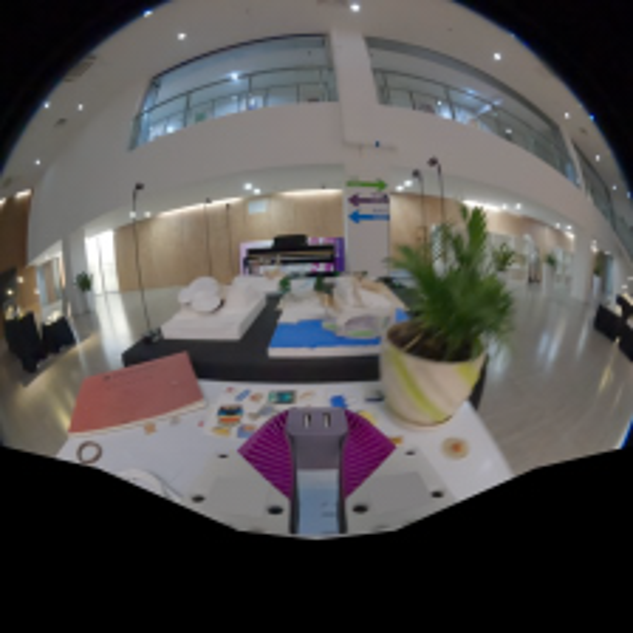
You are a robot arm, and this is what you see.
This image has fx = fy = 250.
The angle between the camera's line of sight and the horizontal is 19°.
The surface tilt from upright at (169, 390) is 89°.
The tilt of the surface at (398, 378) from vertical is 4°.
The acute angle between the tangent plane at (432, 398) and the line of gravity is 6°.
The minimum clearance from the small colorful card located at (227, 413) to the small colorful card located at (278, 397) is 2.3 in.
